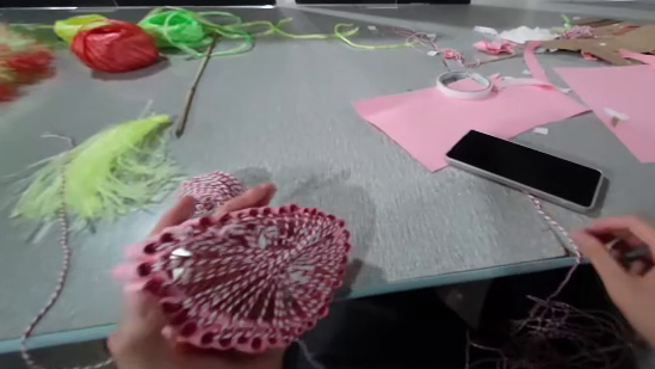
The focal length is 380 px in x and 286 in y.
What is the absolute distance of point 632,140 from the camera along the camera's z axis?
0.421m

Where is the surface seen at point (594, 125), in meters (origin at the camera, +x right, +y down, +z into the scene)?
(0.369, -0.096, 0.449)

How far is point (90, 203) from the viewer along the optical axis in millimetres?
445

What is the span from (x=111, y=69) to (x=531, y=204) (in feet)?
2.254

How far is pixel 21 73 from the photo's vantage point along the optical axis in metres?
0.673

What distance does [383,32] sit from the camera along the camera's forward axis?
2.395ft

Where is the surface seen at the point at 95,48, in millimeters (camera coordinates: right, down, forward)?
(-350, -281, 629)

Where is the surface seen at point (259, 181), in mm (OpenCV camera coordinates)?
(-68, -9, 446)

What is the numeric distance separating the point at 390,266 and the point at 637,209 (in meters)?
0.265

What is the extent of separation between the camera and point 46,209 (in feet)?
1.503

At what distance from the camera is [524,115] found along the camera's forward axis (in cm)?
47.6

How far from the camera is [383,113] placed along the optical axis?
0.513 metres

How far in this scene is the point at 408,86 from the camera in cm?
55.8

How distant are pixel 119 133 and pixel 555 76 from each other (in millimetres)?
640

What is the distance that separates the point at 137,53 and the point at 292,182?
44.7 centimetres

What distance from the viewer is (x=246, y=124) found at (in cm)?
53.0
